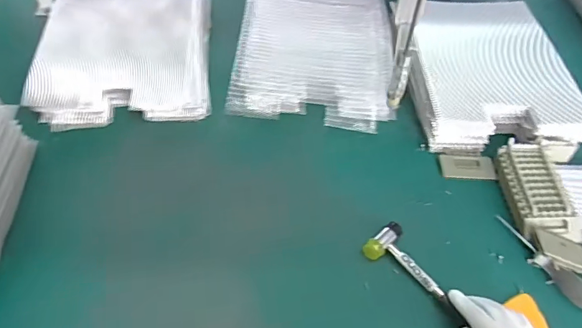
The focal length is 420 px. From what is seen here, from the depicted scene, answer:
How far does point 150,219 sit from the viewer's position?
28.52 inches

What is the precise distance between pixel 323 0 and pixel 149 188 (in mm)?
497

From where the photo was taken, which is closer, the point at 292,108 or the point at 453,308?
the point at 453,308

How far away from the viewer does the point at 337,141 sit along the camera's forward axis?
2.380ft

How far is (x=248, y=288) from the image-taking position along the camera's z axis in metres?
0.73

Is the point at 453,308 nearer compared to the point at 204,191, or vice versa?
the point at 453,308

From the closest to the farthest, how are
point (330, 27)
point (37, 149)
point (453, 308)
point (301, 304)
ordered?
point (453, 308) → point (37, 149) → point (301, 304) → point (330, 27)

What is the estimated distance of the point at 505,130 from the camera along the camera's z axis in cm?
74.6

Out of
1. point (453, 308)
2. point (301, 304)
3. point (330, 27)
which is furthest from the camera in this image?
point (330, 27)

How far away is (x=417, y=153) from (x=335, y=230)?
18.9 centimetres

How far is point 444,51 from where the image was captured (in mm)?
917

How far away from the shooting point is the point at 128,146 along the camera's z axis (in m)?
0.70

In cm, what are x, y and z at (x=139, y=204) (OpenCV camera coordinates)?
(-26.1, 7.0, 71.8)

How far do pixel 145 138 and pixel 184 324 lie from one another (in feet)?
1.05

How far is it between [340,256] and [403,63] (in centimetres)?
45.1

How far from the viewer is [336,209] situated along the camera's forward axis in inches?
28.42

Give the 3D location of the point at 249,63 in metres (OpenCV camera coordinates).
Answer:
(-0.073, -0.174, 0.732)

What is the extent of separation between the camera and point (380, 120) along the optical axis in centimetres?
74.8

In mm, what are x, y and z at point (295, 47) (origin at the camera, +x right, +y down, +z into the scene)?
(9, -210, 759)

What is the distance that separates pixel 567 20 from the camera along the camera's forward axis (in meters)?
1.04

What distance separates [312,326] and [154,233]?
307mm

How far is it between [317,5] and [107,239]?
577 mm

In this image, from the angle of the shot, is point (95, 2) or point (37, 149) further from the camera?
point (95, 2)
